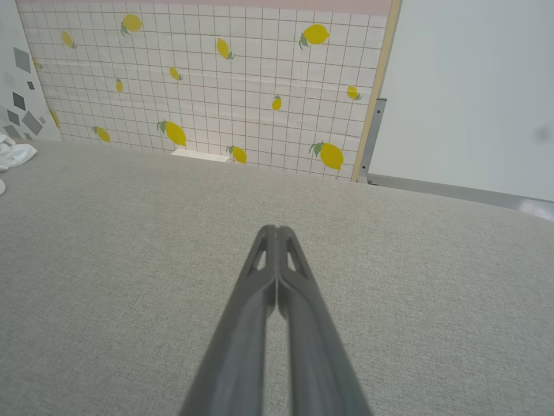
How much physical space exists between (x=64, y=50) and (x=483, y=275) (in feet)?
4.355

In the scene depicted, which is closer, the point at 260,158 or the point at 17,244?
the point at 17,244

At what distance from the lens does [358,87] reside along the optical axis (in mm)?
847

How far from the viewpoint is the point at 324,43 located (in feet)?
2.637

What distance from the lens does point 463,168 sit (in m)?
1.075

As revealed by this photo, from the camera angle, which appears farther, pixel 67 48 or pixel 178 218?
pixel 67 48

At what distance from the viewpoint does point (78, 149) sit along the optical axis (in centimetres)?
53.3

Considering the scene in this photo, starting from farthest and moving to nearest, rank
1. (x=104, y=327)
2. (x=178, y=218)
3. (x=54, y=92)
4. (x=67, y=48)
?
(x=54, y=92), (x=67, y=48), (x=178, y=218), (x=104, y=327)

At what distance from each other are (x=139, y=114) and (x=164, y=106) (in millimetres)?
119

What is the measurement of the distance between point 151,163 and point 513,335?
531 millimetres

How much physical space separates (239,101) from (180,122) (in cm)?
24.4

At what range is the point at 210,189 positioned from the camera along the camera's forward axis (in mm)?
426

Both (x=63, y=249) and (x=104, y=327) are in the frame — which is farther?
(x=63, y=249)

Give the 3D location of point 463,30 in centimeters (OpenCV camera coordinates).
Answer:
(55.9, -53.2, 85.0)

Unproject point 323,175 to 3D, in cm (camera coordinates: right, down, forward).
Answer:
(16.3, -11.2, 99.6)

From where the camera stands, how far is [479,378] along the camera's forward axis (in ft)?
0.746

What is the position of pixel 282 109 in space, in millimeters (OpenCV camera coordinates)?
(19, -319, 926)

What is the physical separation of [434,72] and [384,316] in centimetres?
94.7

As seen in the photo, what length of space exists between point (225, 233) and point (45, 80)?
3.925 ft

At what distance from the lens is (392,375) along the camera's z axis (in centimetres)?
22.4

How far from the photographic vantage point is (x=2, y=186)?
0.385 metres

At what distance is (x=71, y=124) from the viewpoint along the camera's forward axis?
3.685 feet

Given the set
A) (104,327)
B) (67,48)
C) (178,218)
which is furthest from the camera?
(67,48)
